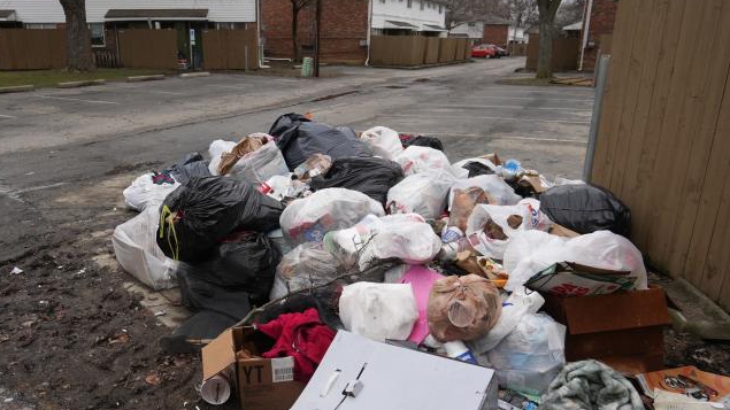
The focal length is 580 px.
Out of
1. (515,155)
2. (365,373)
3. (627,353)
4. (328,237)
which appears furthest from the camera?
(515,155)

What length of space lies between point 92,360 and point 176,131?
735 cm

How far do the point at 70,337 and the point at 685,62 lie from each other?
13.0ft

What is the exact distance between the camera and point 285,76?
22684 mm

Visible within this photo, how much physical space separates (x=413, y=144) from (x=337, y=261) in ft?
9.66

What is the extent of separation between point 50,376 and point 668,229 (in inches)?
147

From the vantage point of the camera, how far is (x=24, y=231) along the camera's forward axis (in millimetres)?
4676

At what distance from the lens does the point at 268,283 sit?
3.47 meters

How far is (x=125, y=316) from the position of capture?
335 centimetres

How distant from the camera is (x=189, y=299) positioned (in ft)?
11.2

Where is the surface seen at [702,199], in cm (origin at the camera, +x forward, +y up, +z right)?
(350, 3, 193)

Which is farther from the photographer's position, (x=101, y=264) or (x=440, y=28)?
(x=440, y=28)

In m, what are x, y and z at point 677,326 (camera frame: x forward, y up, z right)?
(3.25, -0.67, 1.69)

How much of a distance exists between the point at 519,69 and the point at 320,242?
1186 inches

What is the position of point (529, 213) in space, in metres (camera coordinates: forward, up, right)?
(3.78, -0.06, 1.04)

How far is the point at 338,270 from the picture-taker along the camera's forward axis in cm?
345

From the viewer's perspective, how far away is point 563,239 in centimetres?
326

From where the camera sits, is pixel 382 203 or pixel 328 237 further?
pixel 382 203

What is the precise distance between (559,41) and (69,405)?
33925mm

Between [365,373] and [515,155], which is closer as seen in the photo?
[365,373]

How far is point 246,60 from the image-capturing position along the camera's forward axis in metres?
25.2

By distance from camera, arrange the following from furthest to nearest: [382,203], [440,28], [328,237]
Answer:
1. [440,28]
2. [382,203]
3. [328,237]

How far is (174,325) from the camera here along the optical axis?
3265 millimetres
